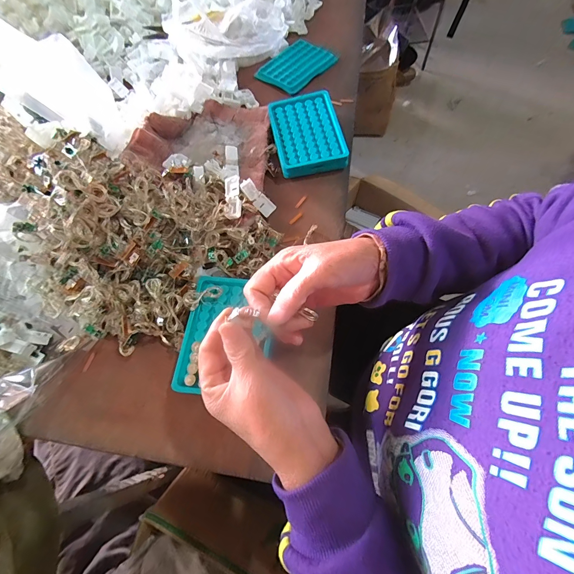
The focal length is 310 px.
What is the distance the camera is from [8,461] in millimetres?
318

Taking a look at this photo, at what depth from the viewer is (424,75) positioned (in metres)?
1.589

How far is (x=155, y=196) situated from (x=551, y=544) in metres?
0.420

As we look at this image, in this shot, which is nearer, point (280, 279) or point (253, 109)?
point (280, 279)

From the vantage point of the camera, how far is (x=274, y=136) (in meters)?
0.464

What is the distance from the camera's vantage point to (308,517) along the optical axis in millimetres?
210

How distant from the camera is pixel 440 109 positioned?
4.959 ft

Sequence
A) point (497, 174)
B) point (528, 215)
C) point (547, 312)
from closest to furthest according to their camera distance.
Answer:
point (547, 312) < point (528, 215) < point (497, 174)

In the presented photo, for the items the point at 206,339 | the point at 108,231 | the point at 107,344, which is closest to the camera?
the point at 206,339

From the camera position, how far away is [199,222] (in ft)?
1.199

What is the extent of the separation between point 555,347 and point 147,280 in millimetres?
351

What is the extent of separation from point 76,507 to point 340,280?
54.0 centimetres

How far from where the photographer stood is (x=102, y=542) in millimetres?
620

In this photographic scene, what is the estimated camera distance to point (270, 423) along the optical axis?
211 millimetres

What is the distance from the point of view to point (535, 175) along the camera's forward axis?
1372 mm

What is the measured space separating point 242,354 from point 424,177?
1.416 meters

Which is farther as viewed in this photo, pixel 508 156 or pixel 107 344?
pixel 508 156

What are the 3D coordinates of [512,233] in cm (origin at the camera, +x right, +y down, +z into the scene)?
(21.1, -5.0, 28.3)

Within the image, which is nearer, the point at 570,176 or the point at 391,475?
the point at 391,475

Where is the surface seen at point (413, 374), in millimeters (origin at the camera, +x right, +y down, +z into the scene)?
(113, 77, 273)

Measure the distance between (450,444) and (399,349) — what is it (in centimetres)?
12.5

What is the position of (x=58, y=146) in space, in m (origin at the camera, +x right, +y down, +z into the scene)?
(-0.254, -0.157, 0.341)

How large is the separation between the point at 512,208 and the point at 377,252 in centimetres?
16.8
